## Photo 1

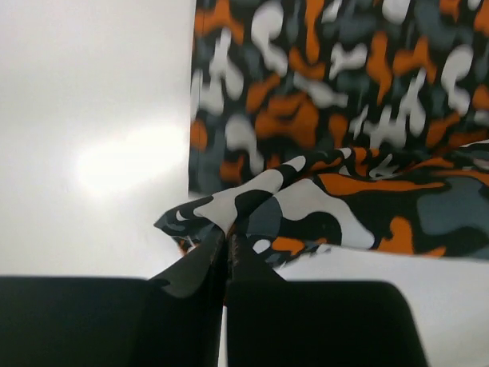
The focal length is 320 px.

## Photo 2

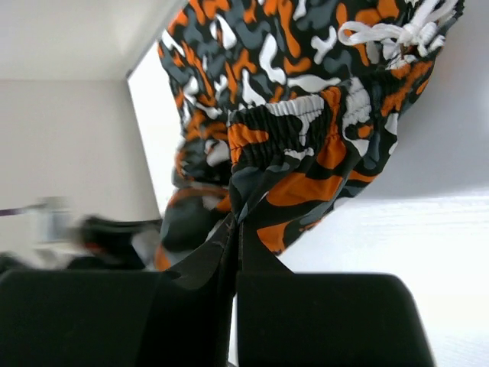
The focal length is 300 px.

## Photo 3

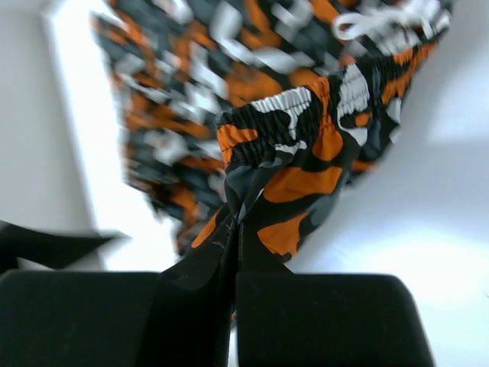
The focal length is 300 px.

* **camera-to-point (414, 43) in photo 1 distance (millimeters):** 324
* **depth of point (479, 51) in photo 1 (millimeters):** 328
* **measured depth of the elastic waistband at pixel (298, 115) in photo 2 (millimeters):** 149
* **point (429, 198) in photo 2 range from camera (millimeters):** 271
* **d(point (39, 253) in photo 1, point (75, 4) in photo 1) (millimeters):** 260
